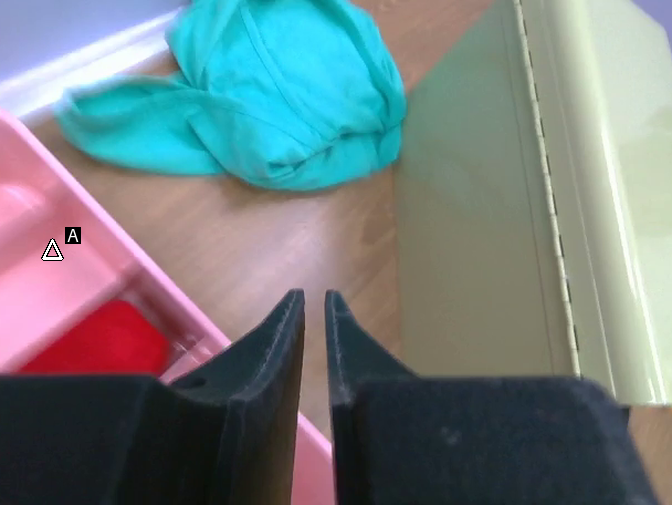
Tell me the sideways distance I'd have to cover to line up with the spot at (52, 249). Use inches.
Left: 7.2 inches.
